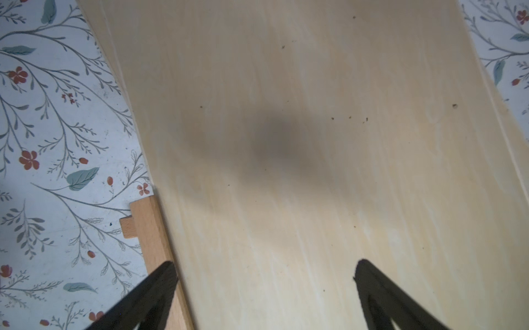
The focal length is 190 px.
How far would my fingertips travel in a straight line to get to the pale plywood board seen at (342, 190)?
0.091 m

